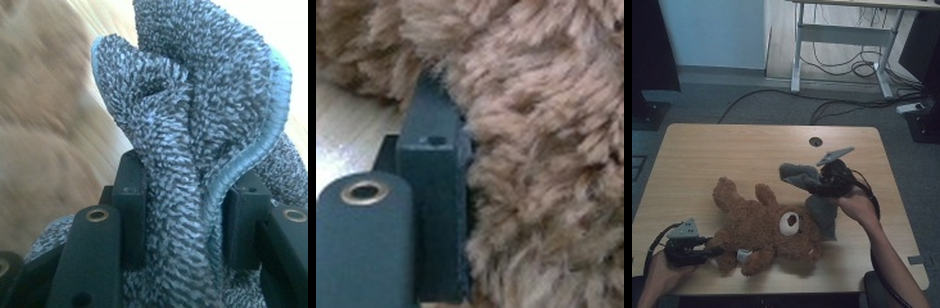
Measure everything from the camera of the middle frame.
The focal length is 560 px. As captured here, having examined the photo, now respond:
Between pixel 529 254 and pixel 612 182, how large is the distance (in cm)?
1.6

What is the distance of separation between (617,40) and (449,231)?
0.037 m

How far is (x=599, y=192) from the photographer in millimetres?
79

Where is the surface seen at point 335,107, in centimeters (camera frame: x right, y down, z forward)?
(-3.4, -1.2, 14.6)

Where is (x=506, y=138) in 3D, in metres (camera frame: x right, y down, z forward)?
(0.005, -0.002, 0.081)

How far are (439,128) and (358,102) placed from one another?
0.071 meters

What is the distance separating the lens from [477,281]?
8.6 centimetres

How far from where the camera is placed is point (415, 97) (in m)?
0.091

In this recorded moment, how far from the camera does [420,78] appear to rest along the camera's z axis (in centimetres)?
9.7

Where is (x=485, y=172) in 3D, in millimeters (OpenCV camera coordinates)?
(2, 2, 82)

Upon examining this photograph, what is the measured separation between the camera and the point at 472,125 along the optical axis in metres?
0.083

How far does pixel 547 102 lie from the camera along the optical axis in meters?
0.080

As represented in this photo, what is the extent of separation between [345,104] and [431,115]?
0.067 meters

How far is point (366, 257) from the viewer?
63 mm

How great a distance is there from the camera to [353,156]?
14.0cm

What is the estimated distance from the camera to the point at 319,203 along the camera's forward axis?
0.238ft
